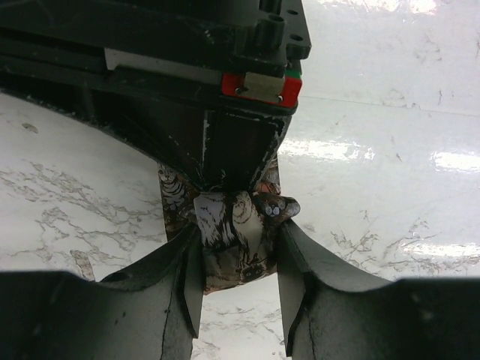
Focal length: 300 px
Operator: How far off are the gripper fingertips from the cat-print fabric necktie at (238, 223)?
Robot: about 0.030 m
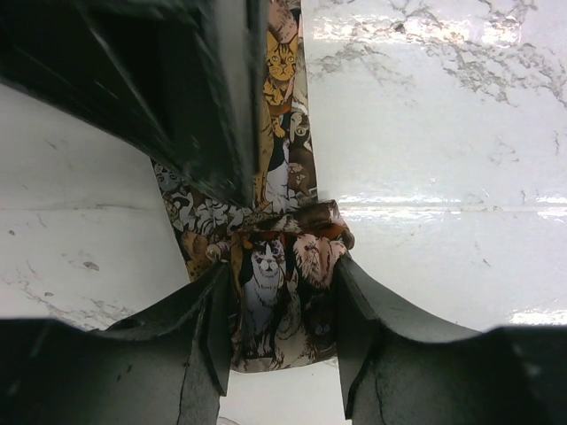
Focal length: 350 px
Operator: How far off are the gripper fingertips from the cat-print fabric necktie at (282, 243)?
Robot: about 0.030 m
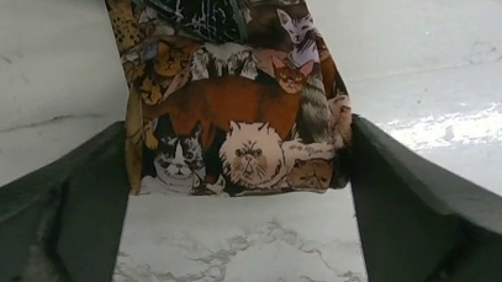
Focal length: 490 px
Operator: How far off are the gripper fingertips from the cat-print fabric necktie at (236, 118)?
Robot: about 0.012 m
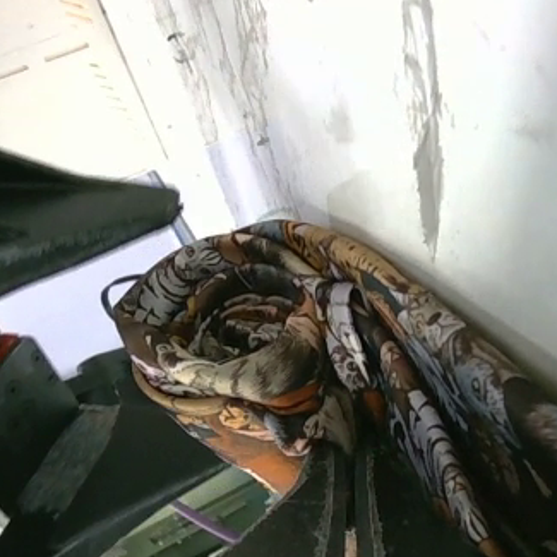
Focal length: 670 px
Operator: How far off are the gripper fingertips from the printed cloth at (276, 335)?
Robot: about 0.031 m
